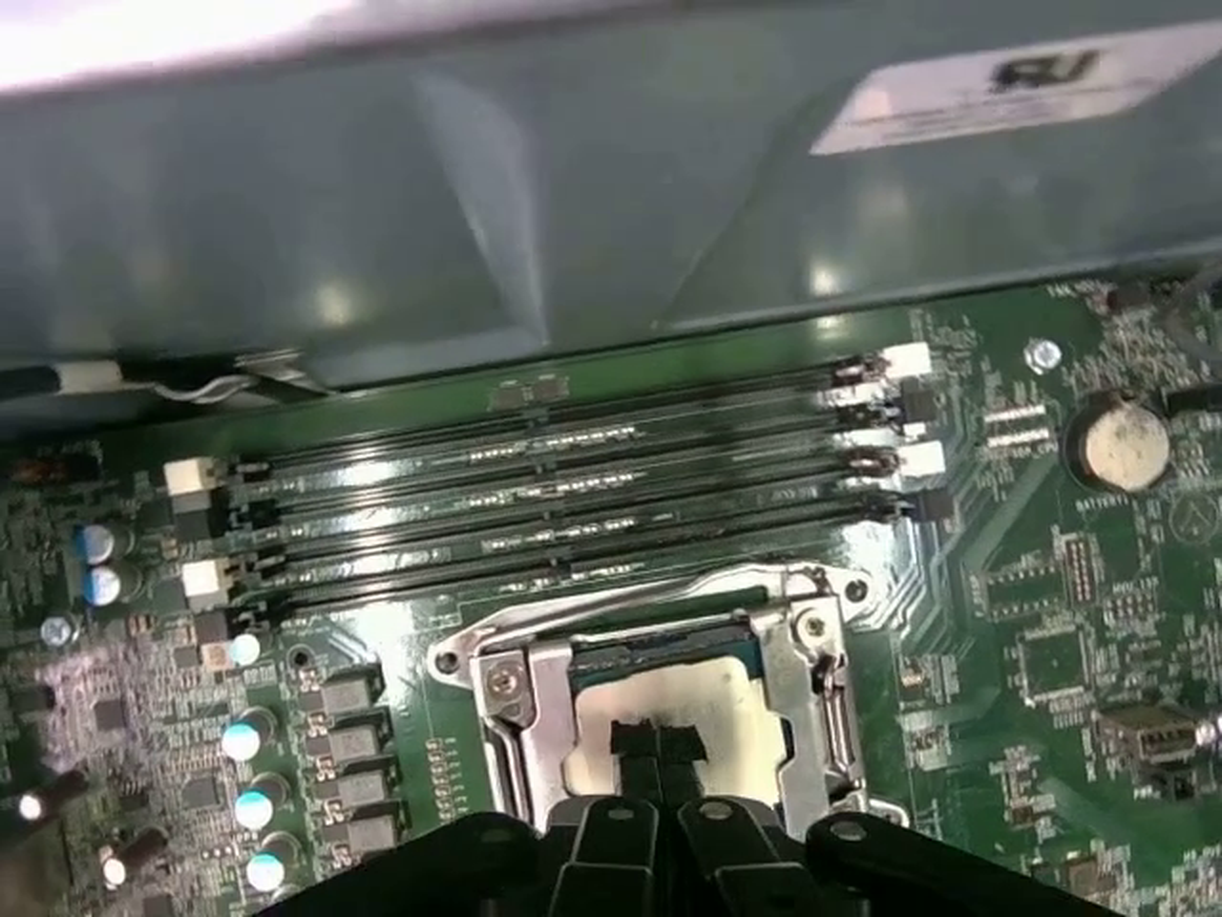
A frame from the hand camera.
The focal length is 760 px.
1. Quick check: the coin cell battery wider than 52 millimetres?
No
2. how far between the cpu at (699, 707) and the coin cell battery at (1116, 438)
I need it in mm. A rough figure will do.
Approximately 114 millimetres
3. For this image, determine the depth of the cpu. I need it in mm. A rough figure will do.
Approximately 168 millimetres
